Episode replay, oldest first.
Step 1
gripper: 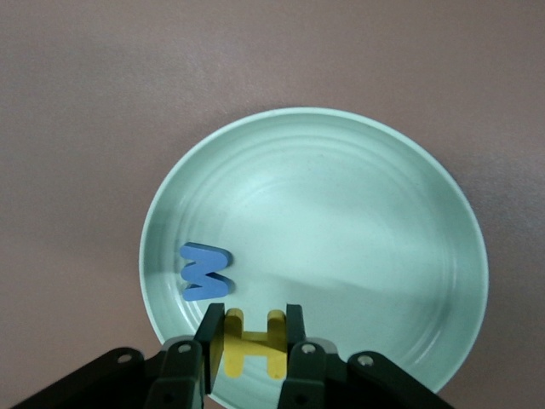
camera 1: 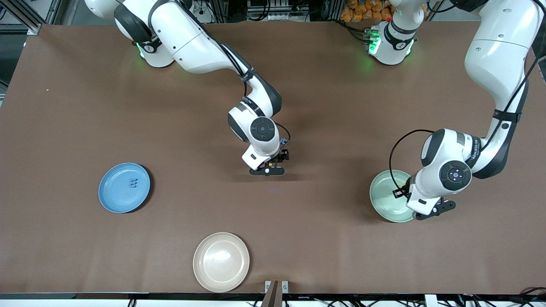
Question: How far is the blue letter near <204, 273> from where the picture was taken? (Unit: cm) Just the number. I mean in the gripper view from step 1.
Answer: 21.3

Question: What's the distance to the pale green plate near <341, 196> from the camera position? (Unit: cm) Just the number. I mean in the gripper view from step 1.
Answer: 19.8

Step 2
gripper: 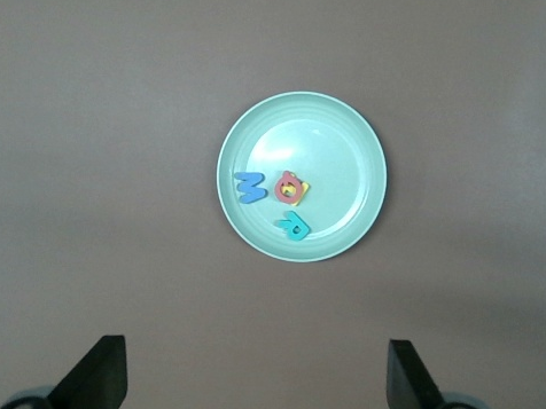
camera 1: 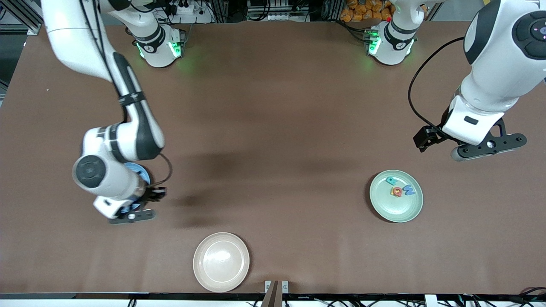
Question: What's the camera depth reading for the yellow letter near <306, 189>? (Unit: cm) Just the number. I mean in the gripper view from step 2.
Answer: 53.4

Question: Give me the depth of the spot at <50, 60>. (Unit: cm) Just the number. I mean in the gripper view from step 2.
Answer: 58.7

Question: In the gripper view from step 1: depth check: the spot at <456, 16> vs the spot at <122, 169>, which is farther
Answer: spot at <122, 169>

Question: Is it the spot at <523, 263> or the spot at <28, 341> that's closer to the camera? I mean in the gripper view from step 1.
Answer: spot at <523, 263>

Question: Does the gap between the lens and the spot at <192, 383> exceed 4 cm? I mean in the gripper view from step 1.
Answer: Yes.

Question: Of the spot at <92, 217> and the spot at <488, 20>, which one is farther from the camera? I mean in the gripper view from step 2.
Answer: spot at <92, 217>

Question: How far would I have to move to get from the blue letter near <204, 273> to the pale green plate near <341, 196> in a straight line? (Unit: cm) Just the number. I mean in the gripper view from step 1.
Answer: 9.9

